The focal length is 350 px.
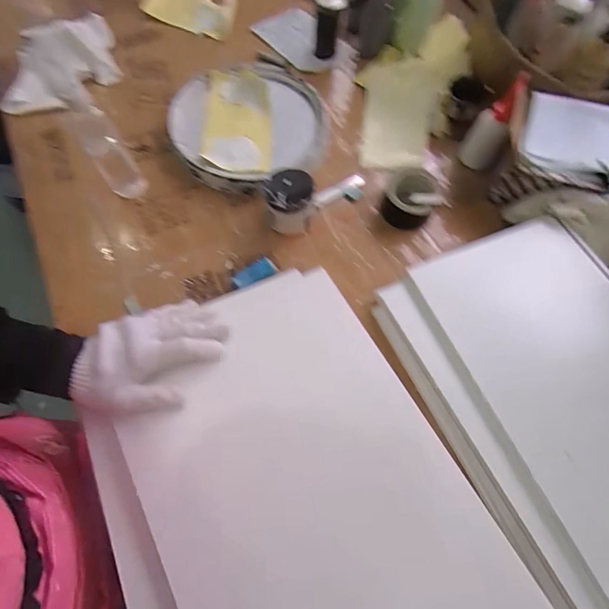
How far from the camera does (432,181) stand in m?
0.594

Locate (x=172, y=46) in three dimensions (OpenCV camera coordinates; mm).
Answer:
(-286, -559, 760)

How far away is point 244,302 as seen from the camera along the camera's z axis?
427 millimetres

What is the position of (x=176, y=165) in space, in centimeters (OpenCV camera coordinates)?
(-23.5, -25.7, 64.4)

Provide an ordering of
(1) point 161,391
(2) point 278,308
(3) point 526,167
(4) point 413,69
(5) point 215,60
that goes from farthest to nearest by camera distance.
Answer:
1. (5) point 215,60
2. (4) point 413,69
3. (3) point 526,167
4. (2) point 278,308
5. (1) point 161,391

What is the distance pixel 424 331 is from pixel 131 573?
0.467 m

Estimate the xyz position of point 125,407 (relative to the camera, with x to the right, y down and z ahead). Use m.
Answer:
(-0.179, 0.104, 0.348)

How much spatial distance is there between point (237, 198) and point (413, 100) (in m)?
0.397

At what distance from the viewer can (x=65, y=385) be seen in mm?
356

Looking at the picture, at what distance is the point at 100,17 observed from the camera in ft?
2.466

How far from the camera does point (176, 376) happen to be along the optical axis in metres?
0.368

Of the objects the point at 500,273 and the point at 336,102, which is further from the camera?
the point at 336,102

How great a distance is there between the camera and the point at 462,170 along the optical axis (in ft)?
2.236

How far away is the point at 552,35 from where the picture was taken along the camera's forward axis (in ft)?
1.769

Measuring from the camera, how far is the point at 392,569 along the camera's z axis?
353 mm

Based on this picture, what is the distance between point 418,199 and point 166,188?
1.464 feet

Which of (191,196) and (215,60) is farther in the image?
(215,60)

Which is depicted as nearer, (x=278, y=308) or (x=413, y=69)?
(x=278, y=308)

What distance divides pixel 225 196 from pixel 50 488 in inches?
19.23

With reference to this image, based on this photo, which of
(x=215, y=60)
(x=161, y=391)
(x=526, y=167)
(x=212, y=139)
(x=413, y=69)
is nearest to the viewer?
(x=161, y=391)

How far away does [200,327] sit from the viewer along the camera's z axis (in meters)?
0.387

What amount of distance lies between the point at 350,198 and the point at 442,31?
0.445 metres

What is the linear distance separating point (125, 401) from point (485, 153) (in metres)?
0.691
